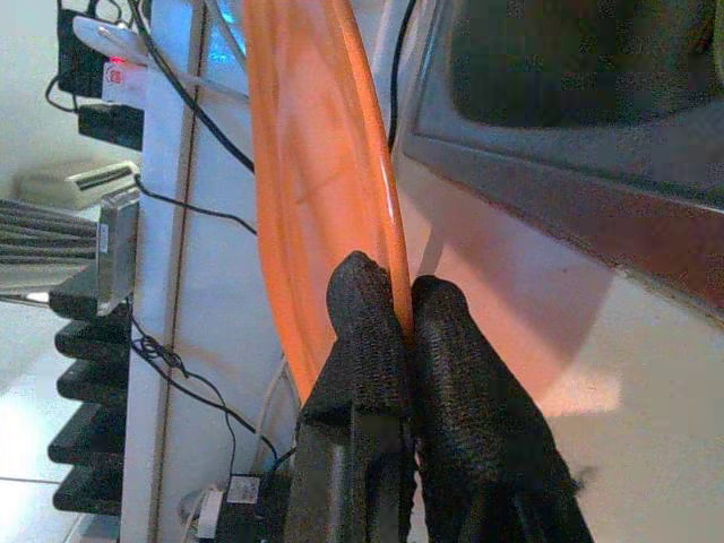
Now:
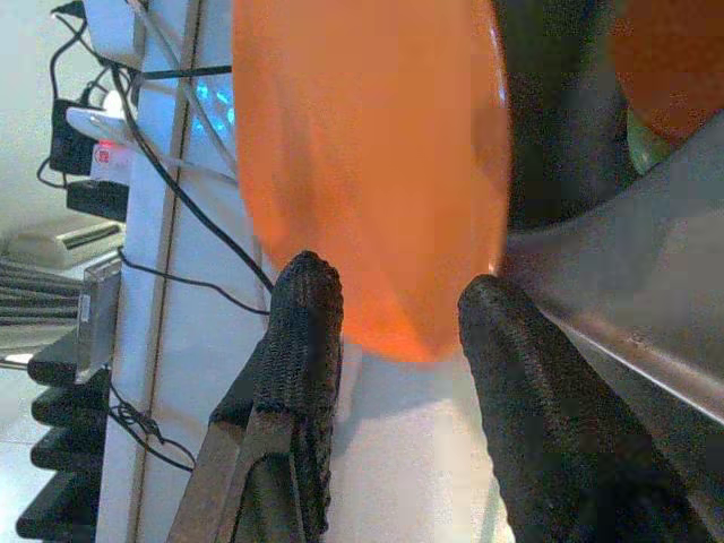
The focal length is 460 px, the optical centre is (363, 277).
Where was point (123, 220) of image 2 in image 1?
[139, 147]
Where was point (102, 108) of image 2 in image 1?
[112, 21]
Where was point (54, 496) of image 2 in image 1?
[81, 426]
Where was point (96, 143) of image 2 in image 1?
[107, 60]
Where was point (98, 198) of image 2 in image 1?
[112, 123]
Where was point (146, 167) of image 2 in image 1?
[162, 89]
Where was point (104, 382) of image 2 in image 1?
[126, 316]
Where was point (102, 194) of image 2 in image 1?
[115, 118]
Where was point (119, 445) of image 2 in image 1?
[143, 378]
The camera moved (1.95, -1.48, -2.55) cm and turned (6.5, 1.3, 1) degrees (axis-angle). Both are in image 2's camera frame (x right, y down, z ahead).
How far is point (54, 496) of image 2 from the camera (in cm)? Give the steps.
Match in image 1: (81, 426)
Lens distortion: small
With the camera's turn undone = (81, 426) rotated by (-6.5, -1.3, -1) degrees = (56, 494)
Parallax in x = 56 - 54 = 2 px, too small to triangulate
Depth ≈ 62.3 cm
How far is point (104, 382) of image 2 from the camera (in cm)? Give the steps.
Match in image 1: (126, 316)
Lens distortion: small
With the camera's turn undone = (126, 316) rotated by (-6.5, -1.3, -1) degrees = (110, 374)
Parallax in y = 374 - 382 = -8 px, too small to triangulate
Depth ≈ 51.2 cm
